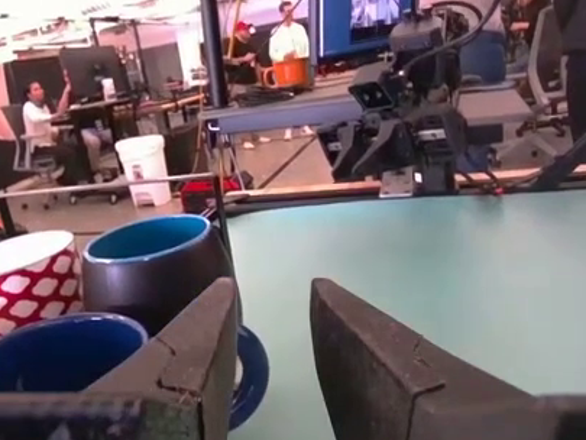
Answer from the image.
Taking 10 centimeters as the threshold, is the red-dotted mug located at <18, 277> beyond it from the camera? Yes
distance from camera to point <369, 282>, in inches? Approximately 21.0 inches
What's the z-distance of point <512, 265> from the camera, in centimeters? Approximately 53.2 centimeters
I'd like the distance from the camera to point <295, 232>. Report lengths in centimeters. Approximately 71.2 centimeters
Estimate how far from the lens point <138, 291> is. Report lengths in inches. Approximately 10.2 inches
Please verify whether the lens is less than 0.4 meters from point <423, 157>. No
